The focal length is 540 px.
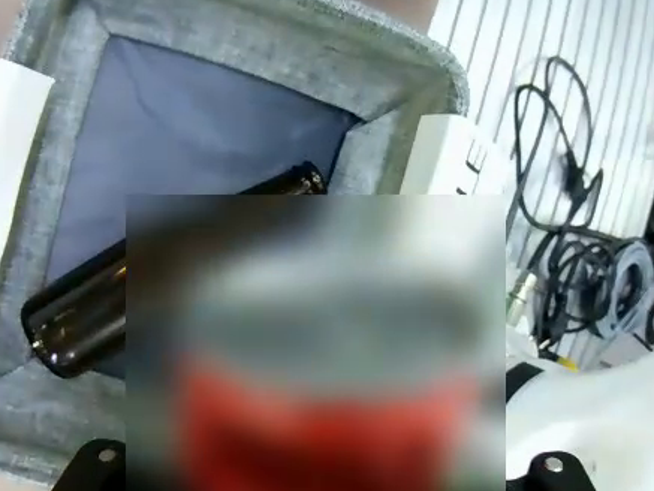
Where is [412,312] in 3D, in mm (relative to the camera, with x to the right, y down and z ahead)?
(15, 11, 92)

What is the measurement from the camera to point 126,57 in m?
0.271

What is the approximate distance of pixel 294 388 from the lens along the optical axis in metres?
0.089

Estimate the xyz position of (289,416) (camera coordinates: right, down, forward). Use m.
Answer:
(-0.006, 0.029, 0.087)

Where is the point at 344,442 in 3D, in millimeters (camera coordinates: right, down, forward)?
(3, 33, 86)

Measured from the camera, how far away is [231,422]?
0.087 metres

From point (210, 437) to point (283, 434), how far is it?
0.50 inches

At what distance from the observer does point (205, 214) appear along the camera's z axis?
9.8cm

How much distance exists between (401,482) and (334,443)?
0.53 inches

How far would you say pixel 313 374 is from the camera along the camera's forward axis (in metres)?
0.089

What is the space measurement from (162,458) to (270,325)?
0.030 metres

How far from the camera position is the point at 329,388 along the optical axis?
0.089 m

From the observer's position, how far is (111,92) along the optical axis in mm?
273

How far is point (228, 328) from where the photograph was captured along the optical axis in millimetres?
92

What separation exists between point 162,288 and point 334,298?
31mm

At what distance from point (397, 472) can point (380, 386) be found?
1.5cm

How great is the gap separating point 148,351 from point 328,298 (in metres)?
0.033

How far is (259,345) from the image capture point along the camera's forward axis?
0.091 metres
